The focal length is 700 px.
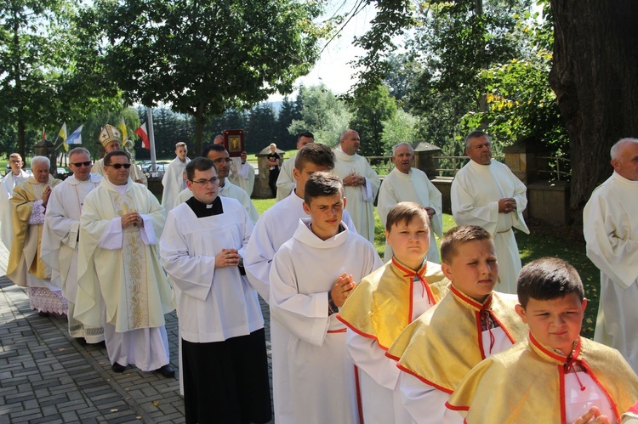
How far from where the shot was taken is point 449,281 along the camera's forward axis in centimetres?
370

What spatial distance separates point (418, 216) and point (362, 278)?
1.92 feet

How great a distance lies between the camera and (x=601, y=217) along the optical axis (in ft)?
18.9

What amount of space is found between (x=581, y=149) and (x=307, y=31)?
881 centimetres

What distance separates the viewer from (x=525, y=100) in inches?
569

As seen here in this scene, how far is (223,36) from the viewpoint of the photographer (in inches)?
893

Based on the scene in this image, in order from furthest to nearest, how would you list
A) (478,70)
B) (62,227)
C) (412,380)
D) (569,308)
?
(478,70) → (62,227) → (412,380) → (569,308)

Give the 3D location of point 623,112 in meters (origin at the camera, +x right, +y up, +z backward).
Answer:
(4.65, 1.52, -10.66)

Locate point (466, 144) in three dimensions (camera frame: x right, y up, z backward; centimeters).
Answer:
(158, 73, -748)

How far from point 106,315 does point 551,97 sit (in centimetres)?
1048

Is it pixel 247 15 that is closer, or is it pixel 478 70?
pixel 478 70

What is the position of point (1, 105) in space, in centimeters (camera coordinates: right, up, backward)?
(-1095, 367, -2411)

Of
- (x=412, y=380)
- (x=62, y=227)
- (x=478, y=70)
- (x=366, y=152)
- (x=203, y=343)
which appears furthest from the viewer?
(x=366, y=152)

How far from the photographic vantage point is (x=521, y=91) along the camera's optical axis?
15.1 m

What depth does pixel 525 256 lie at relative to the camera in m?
11.0

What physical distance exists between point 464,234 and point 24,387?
199 inches

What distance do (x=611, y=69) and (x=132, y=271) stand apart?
303 inches

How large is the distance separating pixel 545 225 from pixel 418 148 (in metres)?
4.55

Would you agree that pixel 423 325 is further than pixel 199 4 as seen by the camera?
No

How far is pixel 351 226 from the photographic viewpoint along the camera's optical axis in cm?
478

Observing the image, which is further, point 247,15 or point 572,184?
point 247,15

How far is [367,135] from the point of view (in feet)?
148

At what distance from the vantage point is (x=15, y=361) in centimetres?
738
